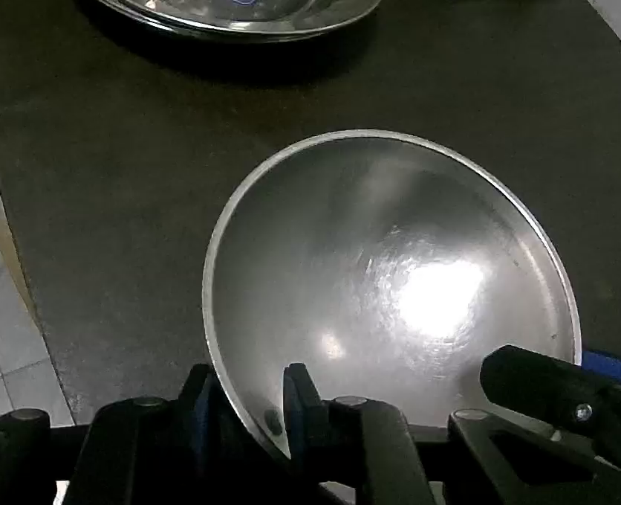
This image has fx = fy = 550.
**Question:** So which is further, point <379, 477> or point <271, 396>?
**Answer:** Point <271, 396>.

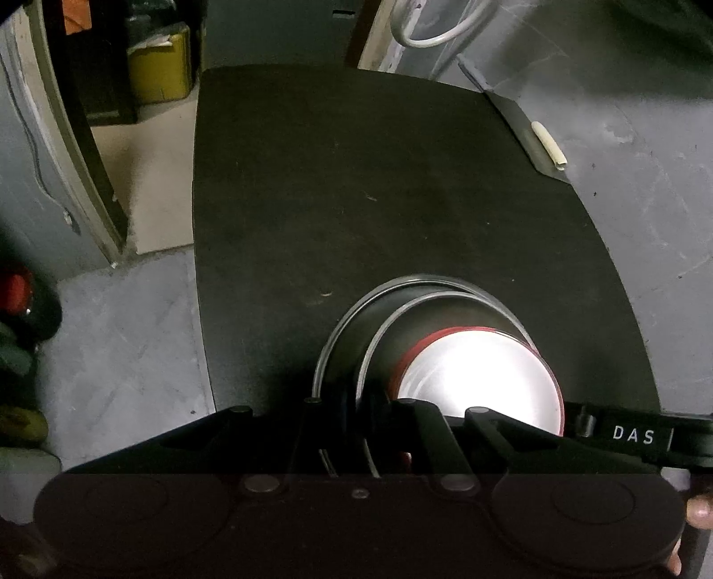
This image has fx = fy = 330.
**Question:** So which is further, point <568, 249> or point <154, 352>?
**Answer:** Point <154, 352>.

